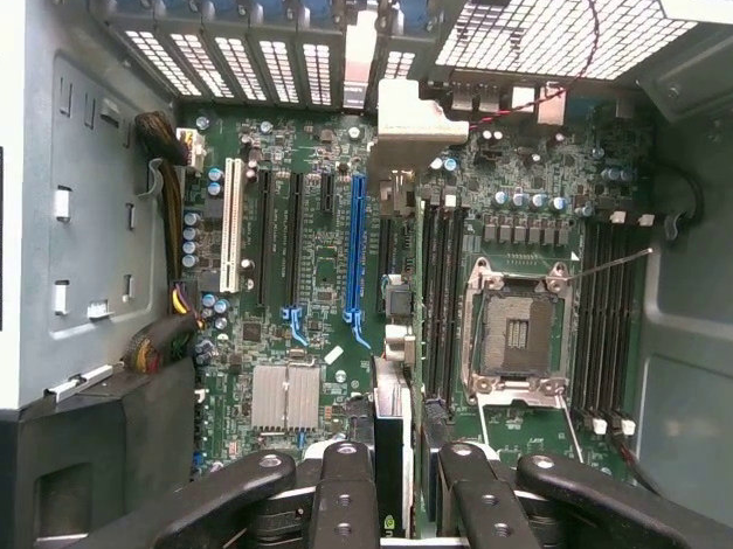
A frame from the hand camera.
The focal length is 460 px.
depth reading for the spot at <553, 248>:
0.32 meters.
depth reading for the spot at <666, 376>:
0.30 meters.
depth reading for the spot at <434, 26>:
0.20 meters.
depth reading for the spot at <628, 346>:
0.32 meters.
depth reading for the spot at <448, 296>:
0.31 meters.
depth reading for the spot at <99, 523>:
0.19 meters.
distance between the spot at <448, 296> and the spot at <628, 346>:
0.13 meters.
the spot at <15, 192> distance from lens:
0.16 meters.
